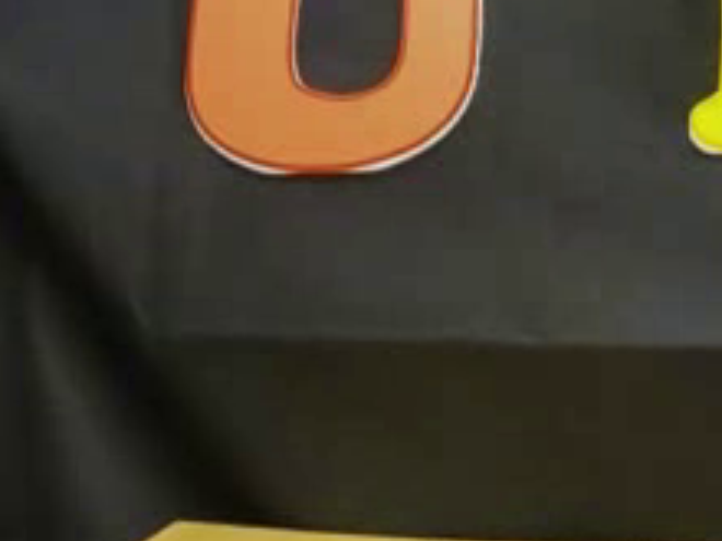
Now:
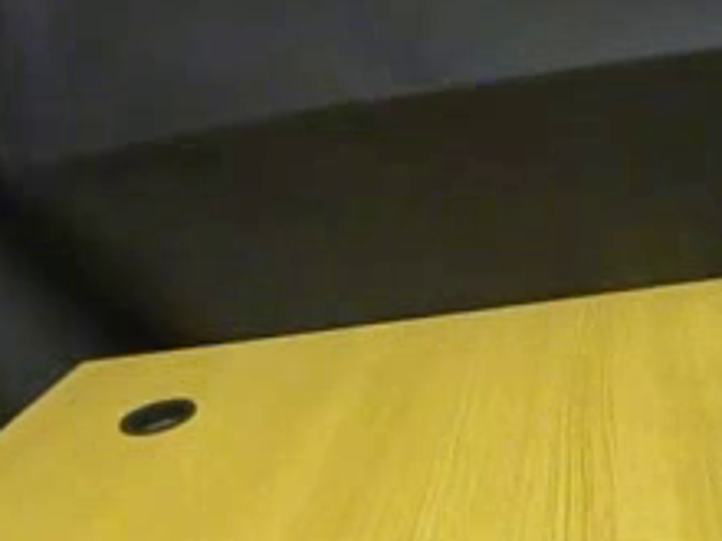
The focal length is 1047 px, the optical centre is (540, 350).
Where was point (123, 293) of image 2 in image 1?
[232, 471]
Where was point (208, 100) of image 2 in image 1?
[345, 304]
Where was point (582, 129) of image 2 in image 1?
[680, 389]
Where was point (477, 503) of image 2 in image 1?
out of view
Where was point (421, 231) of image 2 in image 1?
[517, 458]
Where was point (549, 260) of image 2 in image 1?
[628, 502]
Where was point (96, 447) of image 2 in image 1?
out of view
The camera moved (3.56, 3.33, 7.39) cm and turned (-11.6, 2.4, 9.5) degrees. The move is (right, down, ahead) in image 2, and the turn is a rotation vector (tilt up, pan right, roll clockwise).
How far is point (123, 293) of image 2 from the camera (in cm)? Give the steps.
Match in image 1: (232, 471)
Lens distortion: too large to triangulate
Estimated depth ≈ 78.0 cm
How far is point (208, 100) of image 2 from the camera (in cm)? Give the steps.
Match in image 1: (345, 304)
Lens distortion: too large to triangulate
Estimated depth ≈ 72.2 cm
